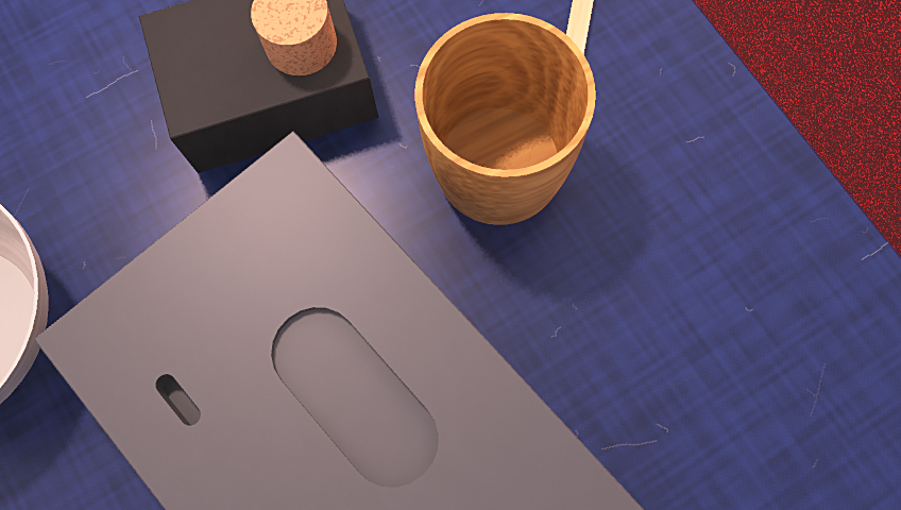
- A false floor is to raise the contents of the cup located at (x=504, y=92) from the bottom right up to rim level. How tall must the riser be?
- ~67 mm
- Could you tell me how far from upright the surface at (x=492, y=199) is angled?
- ~3 degrees
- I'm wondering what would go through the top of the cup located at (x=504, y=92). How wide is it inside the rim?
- ~62 mm
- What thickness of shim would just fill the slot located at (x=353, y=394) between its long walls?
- ~32 mm
